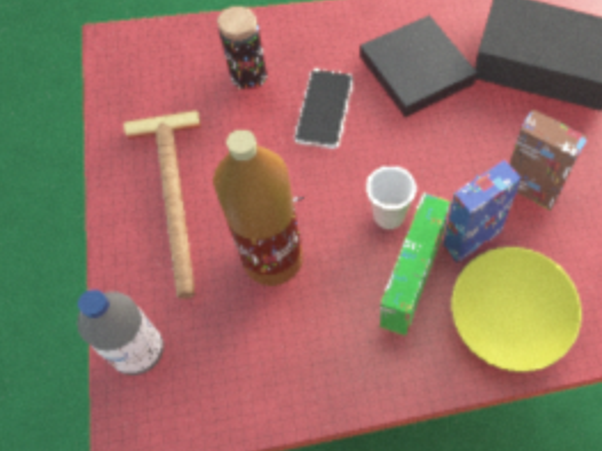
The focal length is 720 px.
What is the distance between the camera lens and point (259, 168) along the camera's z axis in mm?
844

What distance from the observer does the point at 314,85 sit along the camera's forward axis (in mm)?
1225

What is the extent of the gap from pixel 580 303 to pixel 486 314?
13.6 cm

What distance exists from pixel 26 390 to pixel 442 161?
1.112 m

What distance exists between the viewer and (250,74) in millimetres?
1198

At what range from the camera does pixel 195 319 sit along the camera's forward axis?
3.489 ft

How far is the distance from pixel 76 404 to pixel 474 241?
1.067 m

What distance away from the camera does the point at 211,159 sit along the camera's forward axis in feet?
3.881

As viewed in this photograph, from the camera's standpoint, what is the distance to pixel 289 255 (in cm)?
101.2

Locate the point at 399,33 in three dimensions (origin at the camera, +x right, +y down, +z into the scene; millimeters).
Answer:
(170, -331, 1232)

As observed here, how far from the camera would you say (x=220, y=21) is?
3.705ft

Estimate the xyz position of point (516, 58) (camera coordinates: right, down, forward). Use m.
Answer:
(0.352, -0.277, 1.146)

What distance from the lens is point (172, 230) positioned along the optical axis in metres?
1.103

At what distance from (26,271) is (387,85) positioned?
1089 millimetres
